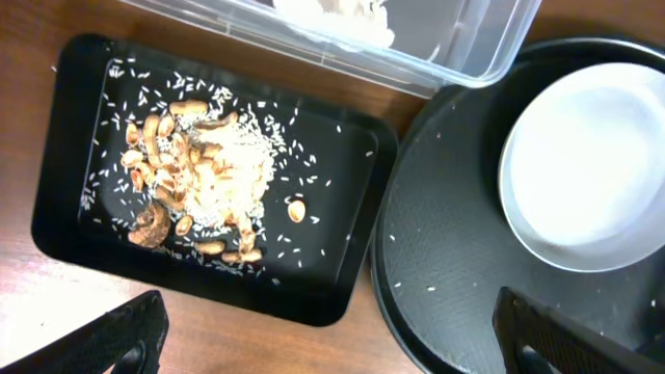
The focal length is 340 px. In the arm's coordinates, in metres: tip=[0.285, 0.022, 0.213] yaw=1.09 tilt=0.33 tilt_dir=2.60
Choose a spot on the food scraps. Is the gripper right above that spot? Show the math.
Food scraps: at (208, 178)
Spot straight below the gripper: (327, 192)
Gap right in the picture ≈ -0.106 m
Gap up in the picture ≈ 0.013 m
Picture right, in the arm's axes = (cos(yaw), sin(yaw)) = (cos(1.09), sin(1.09)) = (0.462, 0.887)
Picture up, in the arm's axes = (-sin(yaw), cos(yaw)) = (-0.887, 0.462)
Move = gap right · picture right + gap up · picture up = -0.106 · (0.462, 0.887) + 0.013 · (-0.887, 0.462) = (-0.061, -0.088) m
Target = tip + move = (0.285, 0.022) + (-0.061, -0.088) = (0.224, -0.066) m
Distance to move = √((-0.061)² + (-0.088)²) = 0.107 m
Lined up (within 0.02 m)? 0.107 ≥ 0.02, so no
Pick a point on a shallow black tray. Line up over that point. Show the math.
Shallow black tray: at (62, 156)
Spot straight below the gripper: (327, 192)
Gap right in the picture ≈ -0.220 m
Gap up in the picture ≈ 0.033 m
Picture right, in the arm's axes = (cos(yaw), sin(yaw)) = (cos(1.09), sin(1.09)) = (0.462, 0.887)
Picture up, in the arm's axes = (-sin(yaw), cos(yaw)) = (-0.887, 0.462)
Move = gap right · picture right + gap up · picture up = -0.220 · (0.462, 0.887) + 0.033 · (-0.887, 0.462) = (-0.131, -0.180) m
Target = tip + move = (0.285, 0.022) + (-0.131, -0.180) = (0.154, -0.158) m
Distance to move = √((-0.131)² + (-0.180)²) = 0.223 m
Lined up already (within 0.02 m)? 0.223 ≥ 0.02, so no
